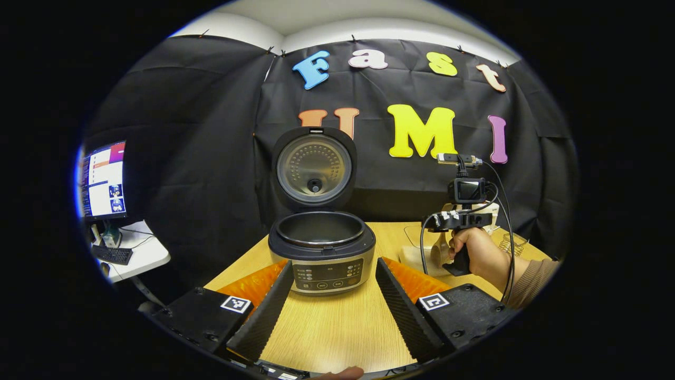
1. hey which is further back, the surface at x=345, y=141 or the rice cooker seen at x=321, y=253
The surface at x=345, y=141.
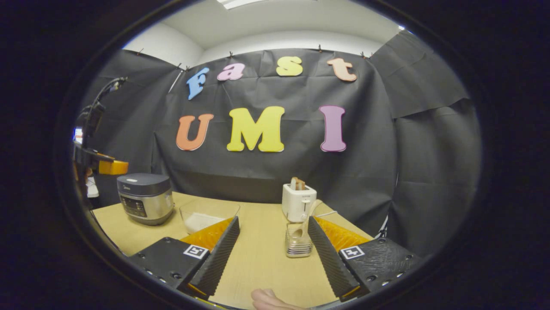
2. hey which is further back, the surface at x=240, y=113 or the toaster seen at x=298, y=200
The surface at x=240, y=113.
